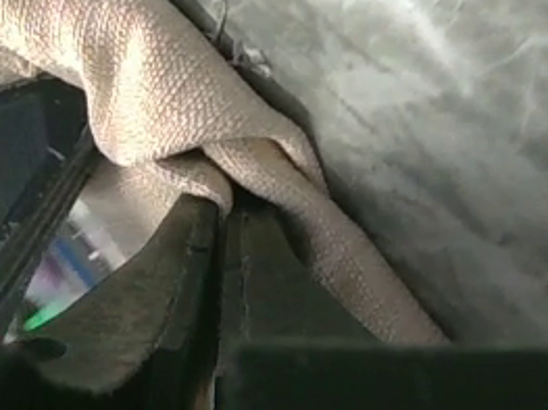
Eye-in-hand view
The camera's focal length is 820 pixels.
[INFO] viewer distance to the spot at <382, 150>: 4.4 inches
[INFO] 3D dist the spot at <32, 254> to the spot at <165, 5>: 2.5 inches
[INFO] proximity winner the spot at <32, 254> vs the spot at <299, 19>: the spot at <299, 19>
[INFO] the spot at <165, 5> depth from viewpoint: 5.0 inches
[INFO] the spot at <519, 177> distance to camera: 3.6 inches
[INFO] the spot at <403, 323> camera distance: 5.1 inches
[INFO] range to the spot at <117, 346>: 3.0 inches
